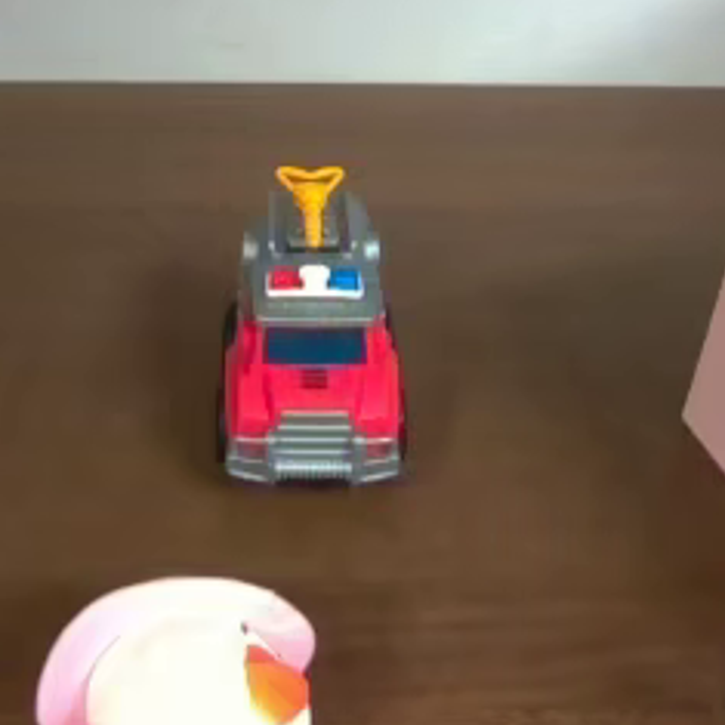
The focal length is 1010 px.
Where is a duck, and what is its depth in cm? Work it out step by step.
Location: (177, 686)
Edges: (35, 704), (310, 704)
Span in pixels = 310 - 35 = 275 px
Real span ≈ 6.7 cm
Depth = focal length · real span / span in pixels = 1010 · 6.7 / 275 = 24.6 cm
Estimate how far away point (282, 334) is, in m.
0.32
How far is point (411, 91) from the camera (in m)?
0.61
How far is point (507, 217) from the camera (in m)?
0.49
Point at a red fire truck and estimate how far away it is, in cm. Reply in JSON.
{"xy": [316, 353], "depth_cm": 32.1}
